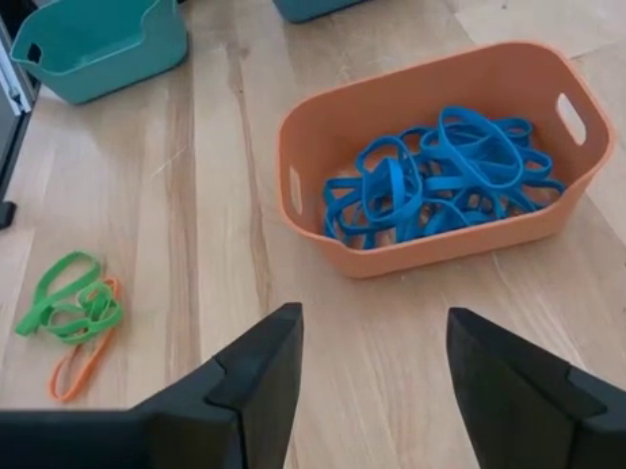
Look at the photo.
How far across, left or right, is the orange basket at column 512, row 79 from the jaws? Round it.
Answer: 9 cm to the right.
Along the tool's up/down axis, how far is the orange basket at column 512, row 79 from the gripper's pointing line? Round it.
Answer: 6 cm up.
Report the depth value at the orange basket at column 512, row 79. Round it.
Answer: About 25 cm.
